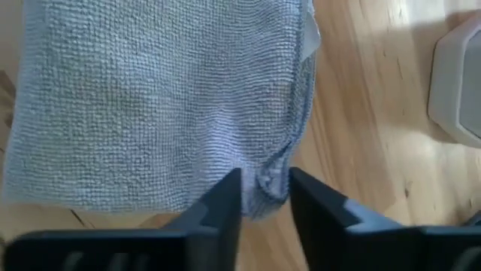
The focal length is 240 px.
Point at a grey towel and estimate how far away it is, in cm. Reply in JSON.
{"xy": [164, 95], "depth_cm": 12.7}
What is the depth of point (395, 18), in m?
0.196
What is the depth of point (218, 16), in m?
0.138
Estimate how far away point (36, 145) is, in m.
0.107
